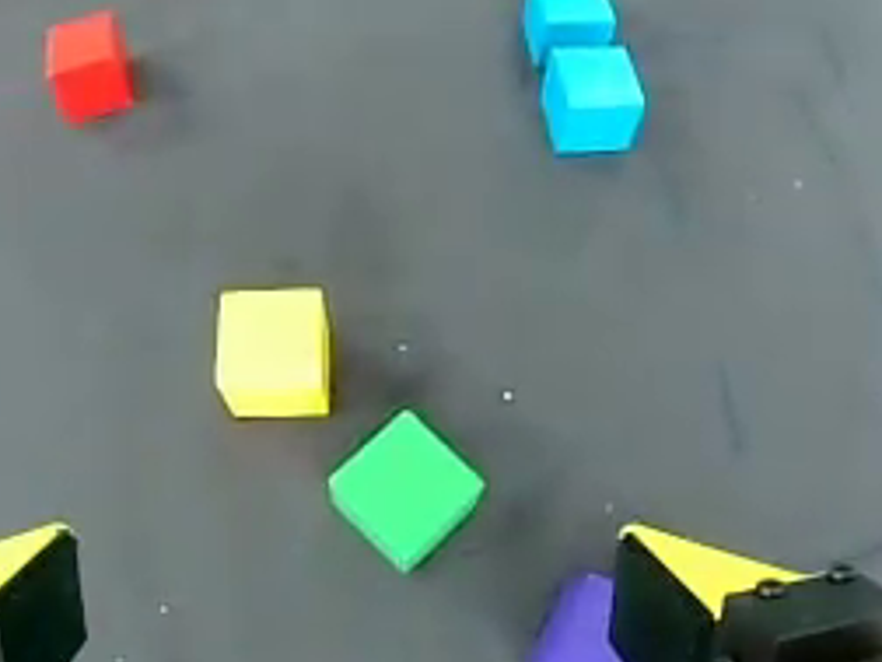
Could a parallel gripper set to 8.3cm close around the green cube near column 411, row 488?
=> Yes.
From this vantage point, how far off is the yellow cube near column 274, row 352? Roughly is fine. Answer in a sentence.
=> From the look of it, the yellow cube near column 274, row 352 is 21cm from the camera.
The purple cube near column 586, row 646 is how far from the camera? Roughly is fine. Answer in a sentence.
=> The estimated depth of the purple cube near column 586, row 646 from the camera is 16cm.
